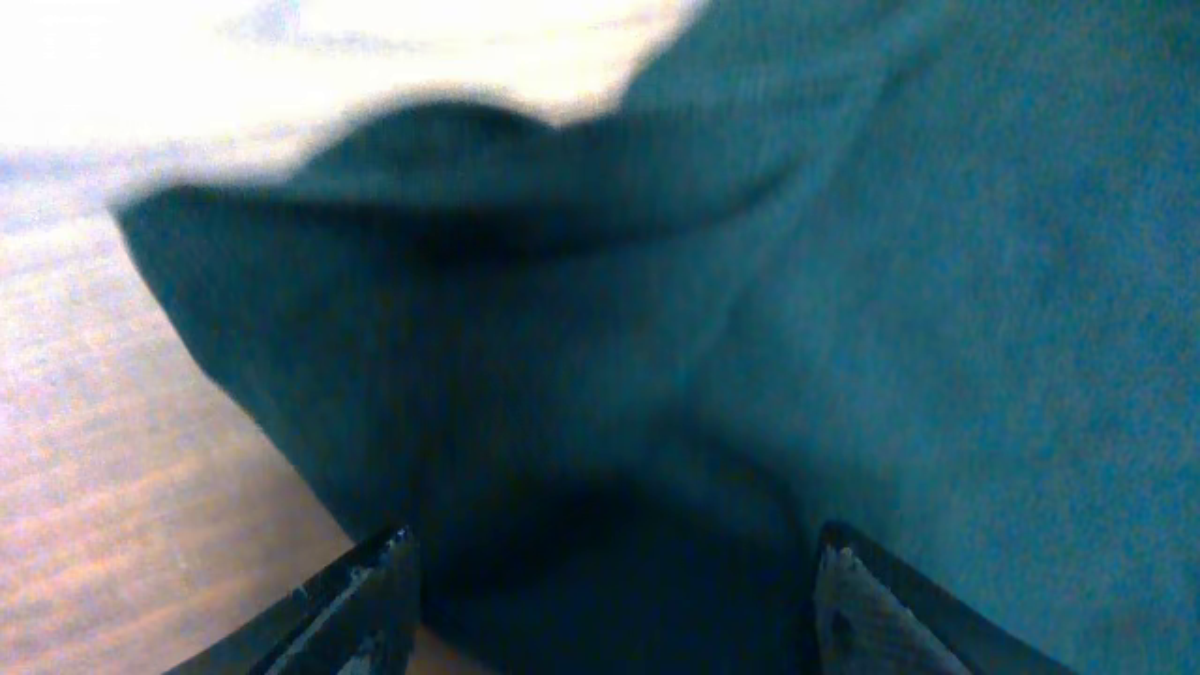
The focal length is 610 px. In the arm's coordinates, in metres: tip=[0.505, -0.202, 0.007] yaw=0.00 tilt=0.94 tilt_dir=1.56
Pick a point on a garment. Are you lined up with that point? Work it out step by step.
Garment: at (709, 319)
Spot straight below the gripper: (597, 563)
Error right in the image: about 0.022 m
Error up in the image: about 0.048 m
Image right, in the arm's axes = (cos(yaw), sin(yaw)) = (cos(0.00), sin(0.00)) = (1.000, 0.000)
Image up, in the arm's axes = (-sin(yaw), cos(yaw)) = (0.000, 1.000)
Move = error right * image right + error up * image up = 0.022 * (1.000, 0.000) + 0.048 * (0.000, 1.000) = (0.022, 0.048) m
New position = tip + move = (0.505, -0.202) + (0.022, 0.048) = (0.527, -0.154) m
Length of the move = sqrt(0.022^2 + 0.048^2) = 0.053 m
Lined up (within 0.02 m)? 0.053 >= 0.02, so no
